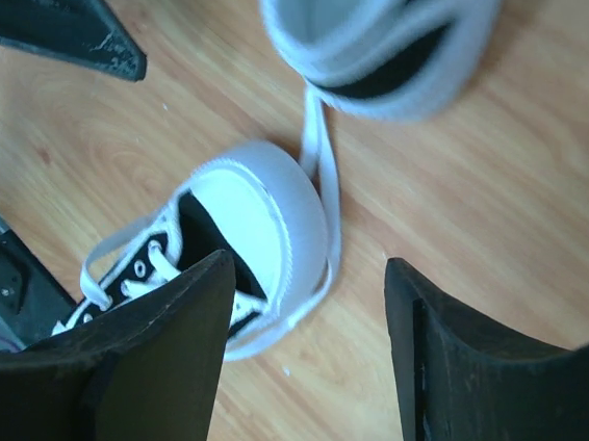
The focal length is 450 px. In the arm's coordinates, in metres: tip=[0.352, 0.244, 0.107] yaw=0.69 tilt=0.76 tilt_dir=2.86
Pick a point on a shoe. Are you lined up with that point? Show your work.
Shoe: at (380, 24)
Where the gripper would land if lowered vertically: (402, 198)
Offset right in the image: about 0.018 m, after correcting for the viewing angle (in raw pixels, the point is left of the landing spot)
Offset up in the image: about 0.074 m
Image right, in the arm's axes = (cos(yaw), sin(yaw)) = (cos(0.69), sin(0.69)) = (0.771, 0.637)
Image up, in the arm's axes = (-sin(yaw), cos(yaw)) = (-0.637, 0.771)
Move = offset right * image right + offset up * image up = 0.018 * (0.771, 0.637) + 0.074 * (-0.637, 0.771) = (-0.033, 0.069) m
New position = tip + move = (0.352, 0.244) + (-0.033, 0.069) = (0.319, 0.313) m
Distance to move = sqrt((-0.033)^2 + 0.069^2) = 0.076 m
Lined up (within 0.02 m)? 0.076 >= 0.02, so no
